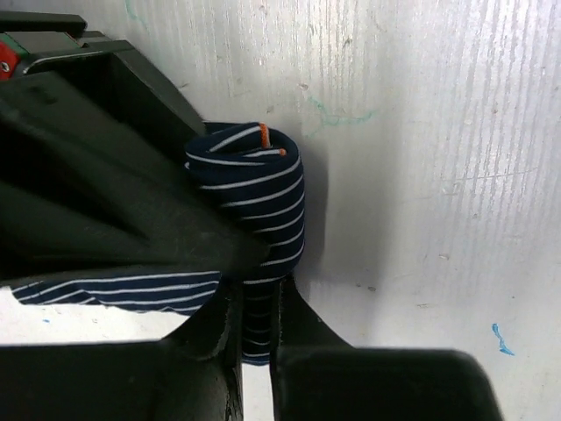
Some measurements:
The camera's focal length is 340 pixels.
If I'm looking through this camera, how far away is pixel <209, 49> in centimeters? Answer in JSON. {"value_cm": 12.8}
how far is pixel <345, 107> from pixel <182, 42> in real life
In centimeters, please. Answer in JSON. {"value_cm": 6.8}
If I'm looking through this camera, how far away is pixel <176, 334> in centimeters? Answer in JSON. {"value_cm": 7.8}
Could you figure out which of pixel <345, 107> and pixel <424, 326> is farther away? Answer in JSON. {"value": "pixel <424, 326>"}
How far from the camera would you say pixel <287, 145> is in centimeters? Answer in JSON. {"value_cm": 11.5}
